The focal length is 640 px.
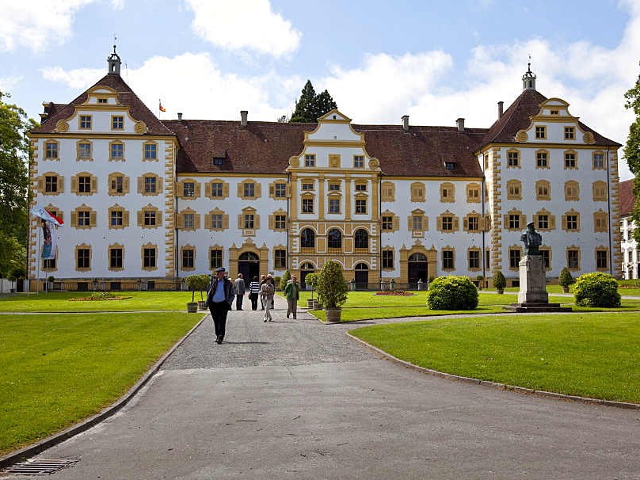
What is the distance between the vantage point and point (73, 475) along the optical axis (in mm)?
6281

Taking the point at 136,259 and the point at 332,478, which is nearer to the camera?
the point at 332,478

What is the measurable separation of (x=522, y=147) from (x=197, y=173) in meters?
29.1

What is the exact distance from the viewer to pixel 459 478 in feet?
19.6

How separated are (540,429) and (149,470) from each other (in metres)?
4.72

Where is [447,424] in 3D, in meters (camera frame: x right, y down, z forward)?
(1.64, 2.37, 8.13)

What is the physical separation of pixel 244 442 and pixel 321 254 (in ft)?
162

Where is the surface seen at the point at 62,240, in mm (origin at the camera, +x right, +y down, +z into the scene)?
(-21357, 28, 53249)

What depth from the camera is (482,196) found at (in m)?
58.9

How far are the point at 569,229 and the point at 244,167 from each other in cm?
2993

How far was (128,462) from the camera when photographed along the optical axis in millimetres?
6671

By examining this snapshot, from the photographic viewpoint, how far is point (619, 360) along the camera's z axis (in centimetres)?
1262

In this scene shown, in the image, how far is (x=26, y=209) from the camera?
50591 millimetres

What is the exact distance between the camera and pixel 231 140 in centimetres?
5945

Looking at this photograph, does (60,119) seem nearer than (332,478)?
No

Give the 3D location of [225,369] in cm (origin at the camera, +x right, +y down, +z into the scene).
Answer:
(-194, 265, 1309)

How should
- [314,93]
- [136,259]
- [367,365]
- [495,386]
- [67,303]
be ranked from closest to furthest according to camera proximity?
[495,386]
[367,365]
[67,303]
[136,259]
[314,93]

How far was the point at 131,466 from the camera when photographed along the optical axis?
6537mm

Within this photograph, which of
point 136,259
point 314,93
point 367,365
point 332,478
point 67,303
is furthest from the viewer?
point 314,93

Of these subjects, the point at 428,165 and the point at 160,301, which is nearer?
the point at 160,301

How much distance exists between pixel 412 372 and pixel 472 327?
6737 mm

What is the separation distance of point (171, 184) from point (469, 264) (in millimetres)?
27524

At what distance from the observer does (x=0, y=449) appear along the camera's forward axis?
22.7 feet
